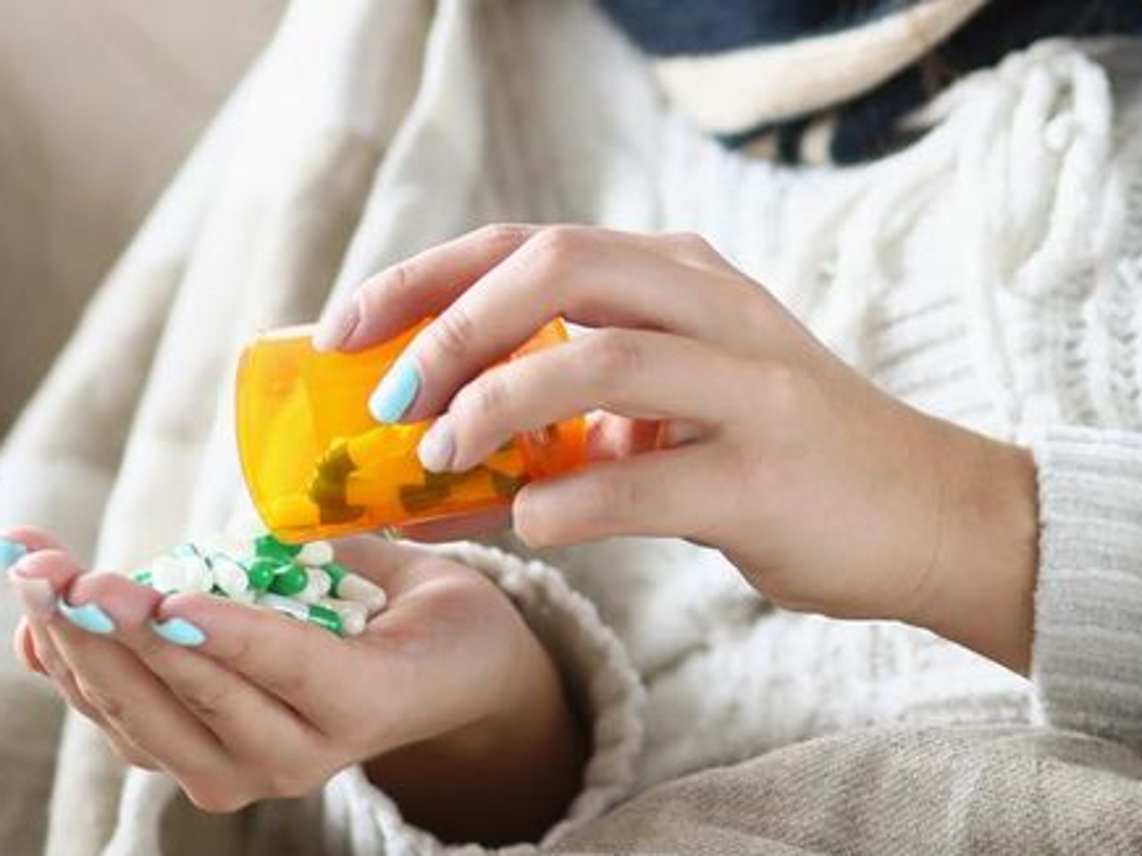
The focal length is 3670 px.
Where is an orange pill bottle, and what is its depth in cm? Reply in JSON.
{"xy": [366, 452], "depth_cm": 86.8}
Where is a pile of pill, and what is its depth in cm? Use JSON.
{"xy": [269, 581], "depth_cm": 91.0}
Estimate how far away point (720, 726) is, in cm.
105.7
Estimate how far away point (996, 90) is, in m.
1.120
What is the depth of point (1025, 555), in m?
1.005
